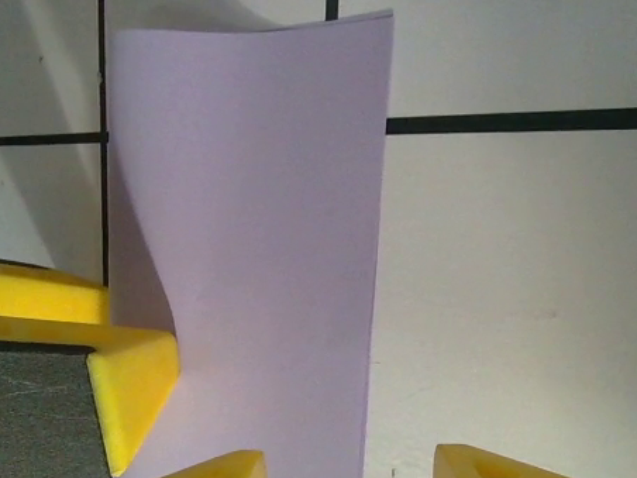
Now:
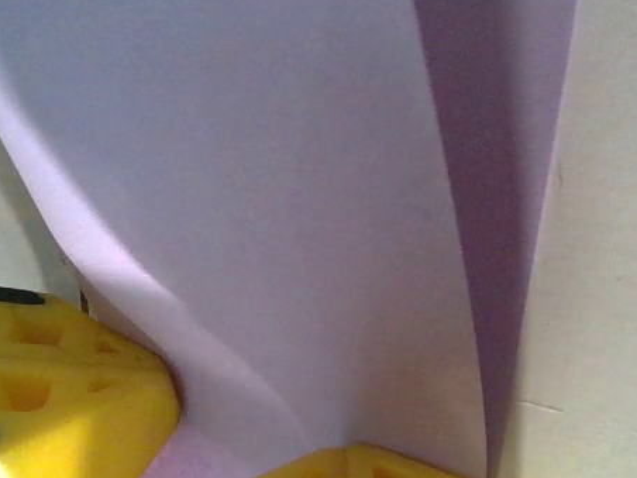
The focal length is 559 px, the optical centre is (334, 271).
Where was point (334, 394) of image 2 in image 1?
[274, 379]
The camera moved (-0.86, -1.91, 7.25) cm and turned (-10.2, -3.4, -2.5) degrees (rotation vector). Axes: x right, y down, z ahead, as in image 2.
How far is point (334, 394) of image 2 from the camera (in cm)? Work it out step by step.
In image 1: (274, 379)
Lens distortion: small
Without the rotation = (274, 379) rotated by (10.2, 3.4, 2.5) degrees = (306, 276)
Shift in y = 276 - 394 = -118 px
Pixels from centre = 276 - 271 = 5 px
Depth = (focal length · move down - pixels from centre · move ahead) / shift = (559 · (-1.91) - 5 · 7.25) / (-118) = (-1067.69 - 36.25) / (-118) = -1103.94 / (-118) = 9.4 cm
